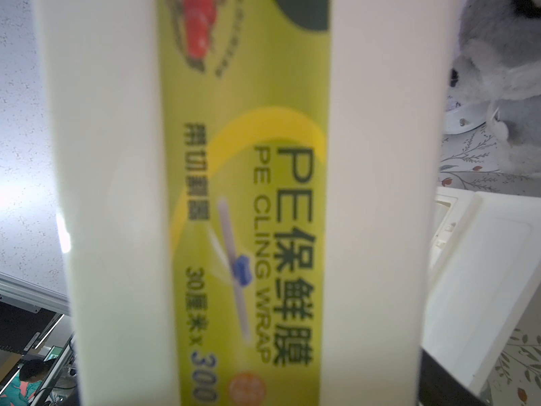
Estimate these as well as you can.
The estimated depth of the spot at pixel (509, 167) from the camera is 29 centimeters.
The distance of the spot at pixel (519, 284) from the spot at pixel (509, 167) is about 17 centimeters.
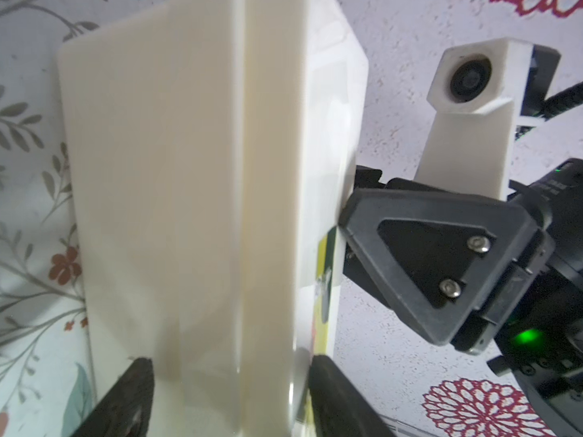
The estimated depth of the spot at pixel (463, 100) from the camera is 14 centimeters.
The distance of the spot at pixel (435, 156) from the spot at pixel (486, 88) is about 3 centimeters.
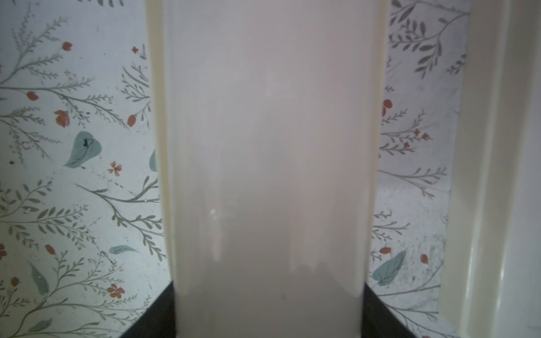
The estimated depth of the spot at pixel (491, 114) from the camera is 13 centimeters.
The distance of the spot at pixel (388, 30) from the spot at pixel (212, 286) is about 17 centimeters.
